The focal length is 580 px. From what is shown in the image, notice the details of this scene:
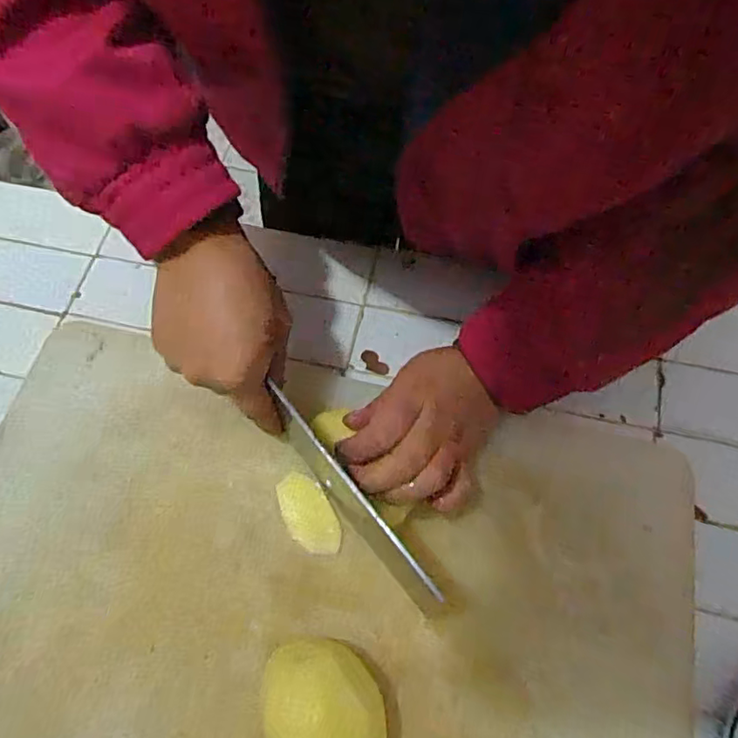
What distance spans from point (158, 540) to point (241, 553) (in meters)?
0.058

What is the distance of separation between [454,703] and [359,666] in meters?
0.076

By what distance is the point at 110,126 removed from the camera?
288 mm

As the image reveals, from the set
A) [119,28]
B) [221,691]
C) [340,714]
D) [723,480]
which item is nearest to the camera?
[119,28]

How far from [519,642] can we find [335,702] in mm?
126

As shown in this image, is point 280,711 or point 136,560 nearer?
point 280,711

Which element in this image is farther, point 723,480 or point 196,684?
point 723,480

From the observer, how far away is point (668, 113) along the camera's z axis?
362 mm

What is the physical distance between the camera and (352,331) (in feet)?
1.567

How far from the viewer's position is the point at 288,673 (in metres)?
0.317

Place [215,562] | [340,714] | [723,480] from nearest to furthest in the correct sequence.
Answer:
[340,714] → [215,562] → [723,480]

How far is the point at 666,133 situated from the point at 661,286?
3.73 inches

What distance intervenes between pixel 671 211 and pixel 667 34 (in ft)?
0.345

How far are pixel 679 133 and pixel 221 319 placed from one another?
0.987 ft

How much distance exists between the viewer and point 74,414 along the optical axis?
1.423ft

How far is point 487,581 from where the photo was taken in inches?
15.09

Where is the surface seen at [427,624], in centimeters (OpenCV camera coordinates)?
(3.7, 16.1, 36.8)

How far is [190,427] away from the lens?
0.427 m

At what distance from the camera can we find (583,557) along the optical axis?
0.384 meters

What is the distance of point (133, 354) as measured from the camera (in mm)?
456

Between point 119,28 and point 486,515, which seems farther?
point 486,515

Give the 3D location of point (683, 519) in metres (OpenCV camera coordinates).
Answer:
(0.214, 0.102, 0.398)

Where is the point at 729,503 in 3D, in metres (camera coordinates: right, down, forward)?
(0.299, 0.112, 0.485)
